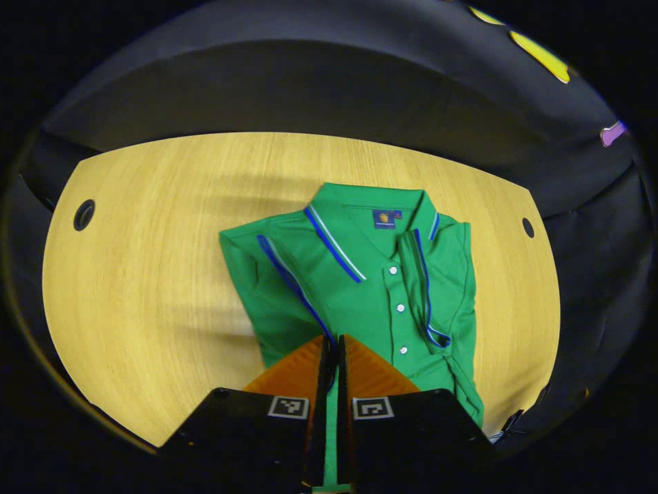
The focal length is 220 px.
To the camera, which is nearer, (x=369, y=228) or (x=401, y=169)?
(x=369, y=228)

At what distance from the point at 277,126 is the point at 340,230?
0.646 feet

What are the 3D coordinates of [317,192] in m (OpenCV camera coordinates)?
(-0.015, -0.073, 0.250)

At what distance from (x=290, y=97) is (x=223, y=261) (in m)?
0.23

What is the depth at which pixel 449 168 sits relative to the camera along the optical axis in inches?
12.93

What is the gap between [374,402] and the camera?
0.06 meters

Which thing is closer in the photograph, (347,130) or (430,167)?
(347,130)

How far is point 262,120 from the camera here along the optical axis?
0.796ft

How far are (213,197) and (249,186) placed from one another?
45mm

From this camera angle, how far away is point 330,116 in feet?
0.81

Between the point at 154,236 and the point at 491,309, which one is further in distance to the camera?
the point at 491,309

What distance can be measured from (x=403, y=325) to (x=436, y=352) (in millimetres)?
57

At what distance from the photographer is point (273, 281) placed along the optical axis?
0.19 m

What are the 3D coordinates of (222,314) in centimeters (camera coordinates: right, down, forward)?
(-10.0, 7.1, 17.8)

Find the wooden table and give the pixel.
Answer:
(144,274)

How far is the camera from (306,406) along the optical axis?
0.06 meters

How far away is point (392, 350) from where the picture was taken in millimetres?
193

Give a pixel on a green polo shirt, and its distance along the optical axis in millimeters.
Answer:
(382, 296), 215 millimeters

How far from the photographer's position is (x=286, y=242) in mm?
215
